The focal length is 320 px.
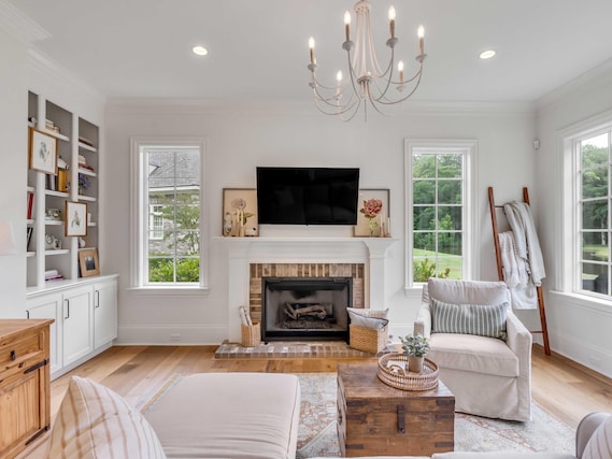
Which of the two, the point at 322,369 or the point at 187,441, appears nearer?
the point at 187,441

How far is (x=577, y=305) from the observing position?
3170 mm

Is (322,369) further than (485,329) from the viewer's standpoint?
Yes

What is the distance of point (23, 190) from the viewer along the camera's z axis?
2.36m

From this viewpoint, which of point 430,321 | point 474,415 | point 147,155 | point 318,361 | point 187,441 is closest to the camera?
point 187,441

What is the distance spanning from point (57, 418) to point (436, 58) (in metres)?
3.24

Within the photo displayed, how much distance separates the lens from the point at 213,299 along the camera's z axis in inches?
144

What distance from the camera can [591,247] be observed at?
320 centimetres

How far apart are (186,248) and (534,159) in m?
4.19

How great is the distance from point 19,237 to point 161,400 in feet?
5.73

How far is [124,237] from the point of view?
11.9ft

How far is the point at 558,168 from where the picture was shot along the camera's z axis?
341 centimetres

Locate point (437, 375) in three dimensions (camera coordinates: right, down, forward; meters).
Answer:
(0.68, 0.76, 1.66)

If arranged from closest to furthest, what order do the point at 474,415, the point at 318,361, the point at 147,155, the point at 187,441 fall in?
the point at 187,441 → the point at 474,415 → the point at 318,361 → the point at 147,155

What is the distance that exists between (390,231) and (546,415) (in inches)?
81.6

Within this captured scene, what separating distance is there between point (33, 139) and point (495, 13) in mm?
3630

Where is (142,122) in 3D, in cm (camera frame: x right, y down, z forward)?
(-185, -122, 367)

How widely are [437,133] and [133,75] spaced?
3.25m

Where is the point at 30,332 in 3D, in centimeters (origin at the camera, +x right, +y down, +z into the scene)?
(-161, 60, 189)

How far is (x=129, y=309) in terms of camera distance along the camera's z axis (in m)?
3.64

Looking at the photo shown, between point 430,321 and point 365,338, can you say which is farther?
point 365,338

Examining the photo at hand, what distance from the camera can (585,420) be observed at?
1195 millimetres

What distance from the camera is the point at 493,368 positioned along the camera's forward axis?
213cm
